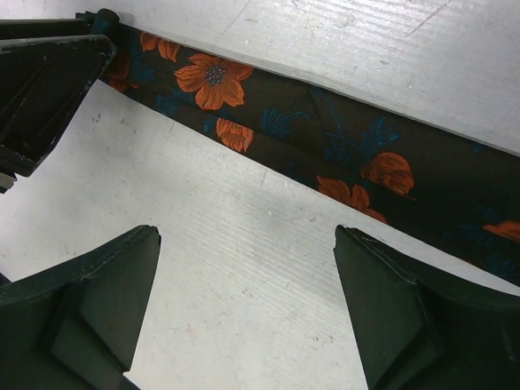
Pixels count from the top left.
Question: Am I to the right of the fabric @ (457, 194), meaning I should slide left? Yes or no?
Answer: No

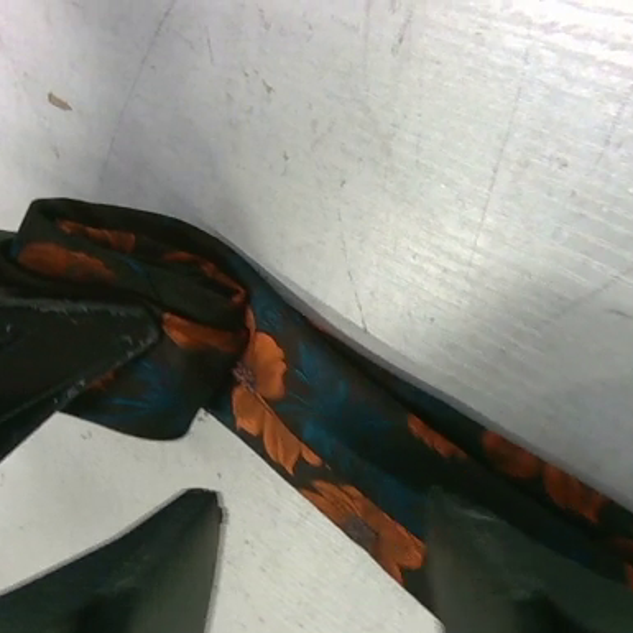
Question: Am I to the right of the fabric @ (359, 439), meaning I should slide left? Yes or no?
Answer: No

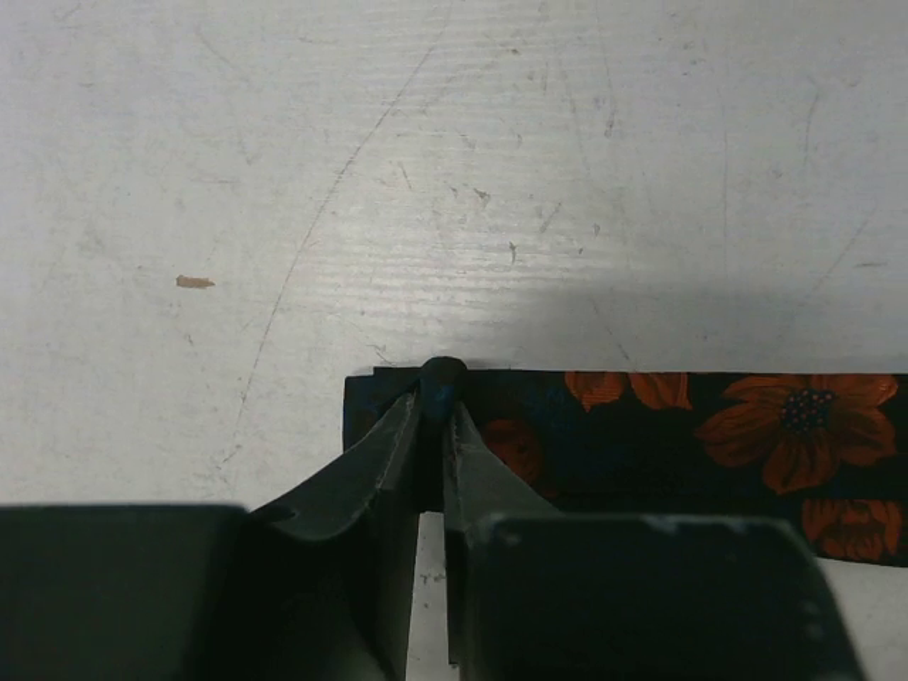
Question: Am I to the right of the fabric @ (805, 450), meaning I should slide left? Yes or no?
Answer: No

